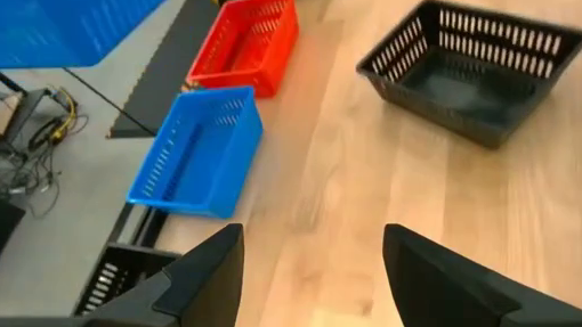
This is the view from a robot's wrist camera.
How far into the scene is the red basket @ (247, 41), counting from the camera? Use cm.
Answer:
Looks like 56.5cm.
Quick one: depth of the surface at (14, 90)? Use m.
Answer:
About 2.670m from the camera.
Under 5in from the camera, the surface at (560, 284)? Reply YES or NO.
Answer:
NO.
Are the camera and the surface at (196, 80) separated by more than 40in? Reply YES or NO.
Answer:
NO.
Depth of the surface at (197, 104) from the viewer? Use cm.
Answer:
Roughly 45.5cm from the viewpoint.
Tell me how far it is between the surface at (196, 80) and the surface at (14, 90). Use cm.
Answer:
About 294.4cm, straight-line.
